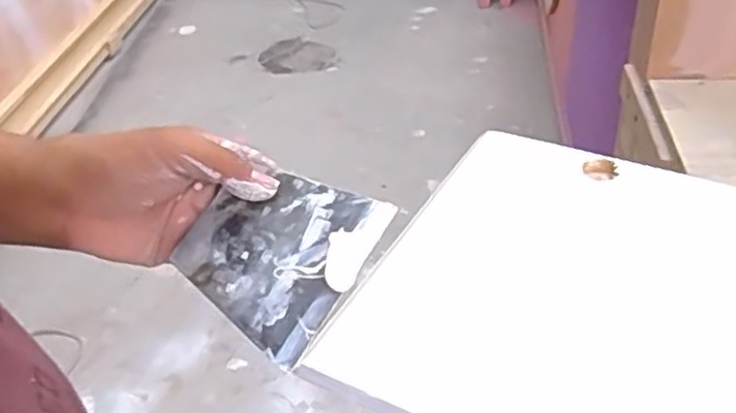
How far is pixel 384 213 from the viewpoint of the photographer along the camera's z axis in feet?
1.357

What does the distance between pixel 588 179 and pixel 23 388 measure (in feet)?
1.525

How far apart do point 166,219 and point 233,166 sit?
6.6 centimetres

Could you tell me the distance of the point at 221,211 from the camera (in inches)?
16.79

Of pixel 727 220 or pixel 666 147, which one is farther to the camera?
pixel 666 147

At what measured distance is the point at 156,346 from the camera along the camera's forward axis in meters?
1.916

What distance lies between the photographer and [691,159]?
643 millimetres

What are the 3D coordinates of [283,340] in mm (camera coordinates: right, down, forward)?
(-45, 72, 387)

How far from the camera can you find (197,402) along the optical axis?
167.1cm

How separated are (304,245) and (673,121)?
44.0 centimetres

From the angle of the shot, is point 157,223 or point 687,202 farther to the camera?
point 687,202

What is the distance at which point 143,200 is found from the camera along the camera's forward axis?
1.316 ft

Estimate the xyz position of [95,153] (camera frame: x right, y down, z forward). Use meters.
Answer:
(-0.149, -0.029, 0.392)

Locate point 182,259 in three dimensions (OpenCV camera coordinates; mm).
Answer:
(-107, 31, 415)

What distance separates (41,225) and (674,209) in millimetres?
478

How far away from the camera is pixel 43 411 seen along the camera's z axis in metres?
0.331

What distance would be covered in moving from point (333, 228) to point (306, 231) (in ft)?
0.051

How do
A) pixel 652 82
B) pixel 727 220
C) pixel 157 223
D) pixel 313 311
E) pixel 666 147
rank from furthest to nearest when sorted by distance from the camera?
pixel 652 82 → pixel 666 147 → pixel 727 220 → pixel 157 223 → pixel 313 311

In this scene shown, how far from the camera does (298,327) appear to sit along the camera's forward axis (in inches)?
15.28

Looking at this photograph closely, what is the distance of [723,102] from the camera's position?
71.4 cm

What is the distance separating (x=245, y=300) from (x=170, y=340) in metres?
1.634

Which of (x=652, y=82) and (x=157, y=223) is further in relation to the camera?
(x=652, y=82)

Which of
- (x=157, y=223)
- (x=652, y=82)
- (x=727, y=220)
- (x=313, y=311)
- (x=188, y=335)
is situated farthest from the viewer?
(x=188, y=335)
